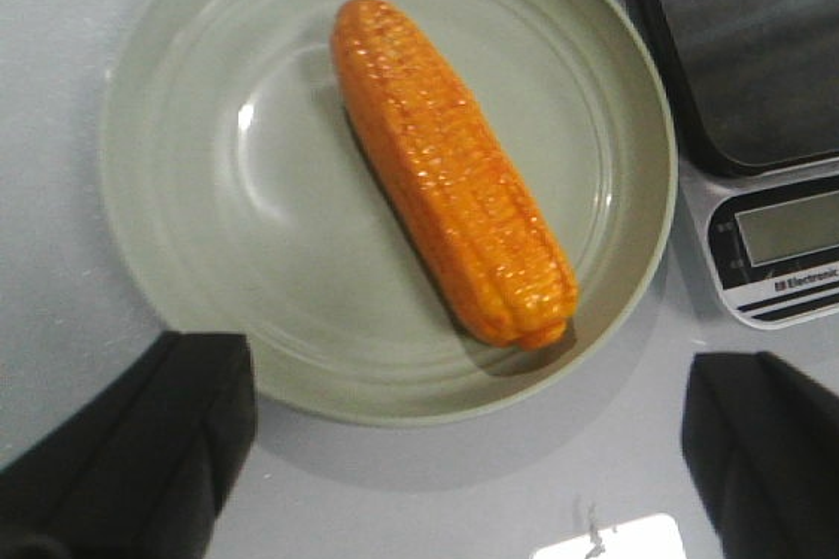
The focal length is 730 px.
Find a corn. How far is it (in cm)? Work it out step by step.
Location: (447, 175)
Edges: (350, 0), (543, 348)
Span in the image = √((543 − 350)² + (348 − 0)²) = 398 px
Actual span ≈ 13.6 cm
Distance from the camera = focal length × actual span ÷ span in the image = 730 × 13.6 ÷ 398 = 24.9 cm
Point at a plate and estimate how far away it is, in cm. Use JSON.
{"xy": [207, 197], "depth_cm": 25.3}
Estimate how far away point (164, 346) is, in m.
0.10
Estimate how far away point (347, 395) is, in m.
0.23
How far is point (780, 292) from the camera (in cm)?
27.4
